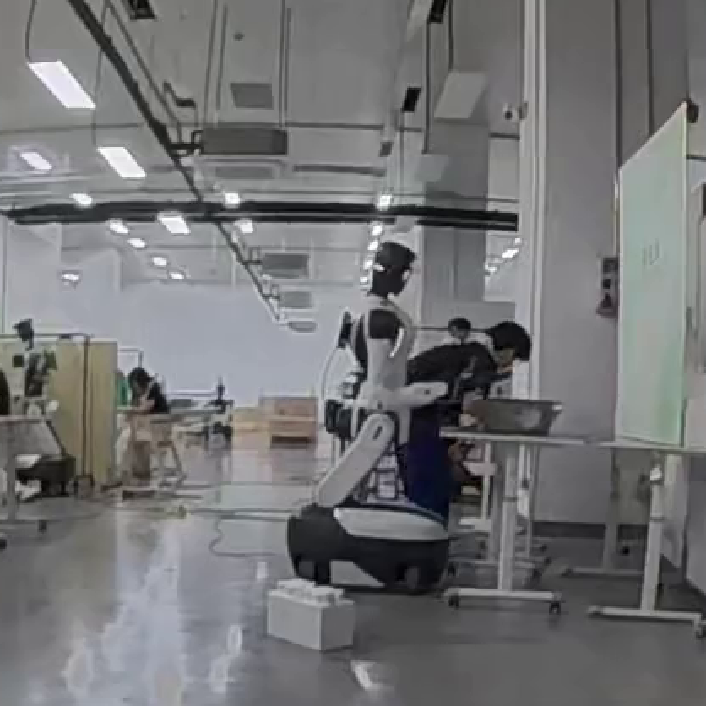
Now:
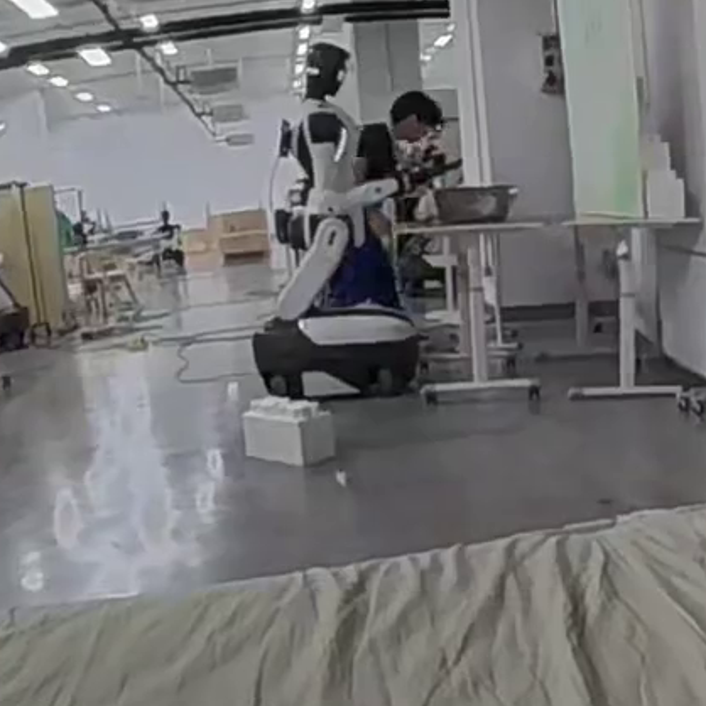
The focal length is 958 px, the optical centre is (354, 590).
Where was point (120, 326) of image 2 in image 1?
[161, 491]
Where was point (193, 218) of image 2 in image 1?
[246, 397]
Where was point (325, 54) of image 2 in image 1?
[393, 253]
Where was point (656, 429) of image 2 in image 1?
[671, 654]
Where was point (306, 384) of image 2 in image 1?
[334, 571]
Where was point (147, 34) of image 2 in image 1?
[228, 210]
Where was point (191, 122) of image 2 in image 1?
[258, 302]
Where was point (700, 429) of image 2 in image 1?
out of view
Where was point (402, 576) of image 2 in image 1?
out of view
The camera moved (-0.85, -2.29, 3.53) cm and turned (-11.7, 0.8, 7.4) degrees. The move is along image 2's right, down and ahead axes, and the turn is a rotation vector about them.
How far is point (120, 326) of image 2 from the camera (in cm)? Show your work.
In image 1: (161, 491)
Lens distortion: too large to triangulate
Depth ≈ 652.9 cm
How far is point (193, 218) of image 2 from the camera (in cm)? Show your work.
In image 1: (246, 397)
Lens distortion: too large to triangulate
Depth ≈ 656.6 cm
